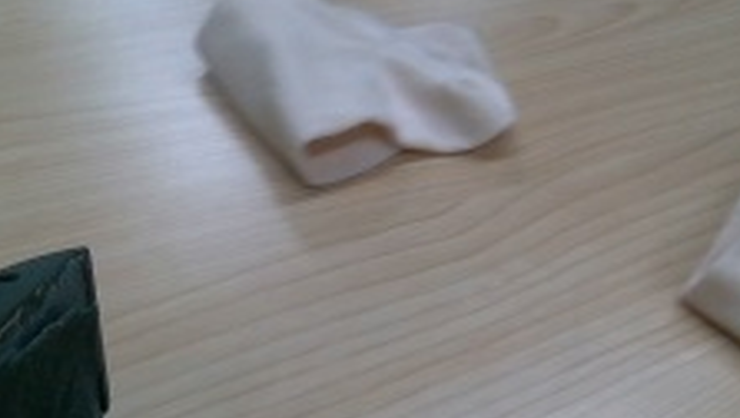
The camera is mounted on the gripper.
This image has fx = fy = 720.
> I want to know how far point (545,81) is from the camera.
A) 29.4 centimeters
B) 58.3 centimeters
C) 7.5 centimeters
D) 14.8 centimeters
A)
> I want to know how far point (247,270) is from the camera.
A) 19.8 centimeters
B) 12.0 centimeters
A)
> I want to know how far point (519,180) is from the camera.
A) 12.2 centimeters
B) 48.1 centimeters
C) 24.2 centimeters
C)
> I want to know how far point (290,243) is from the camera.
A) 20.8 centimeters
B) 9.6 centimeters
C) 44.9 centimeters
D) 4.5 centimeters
A)
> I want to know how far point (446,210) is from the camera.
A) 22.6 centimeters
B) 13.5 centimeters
A)
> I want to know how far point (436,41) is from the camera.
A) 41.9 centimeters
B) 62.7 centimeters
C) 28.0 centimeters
C)
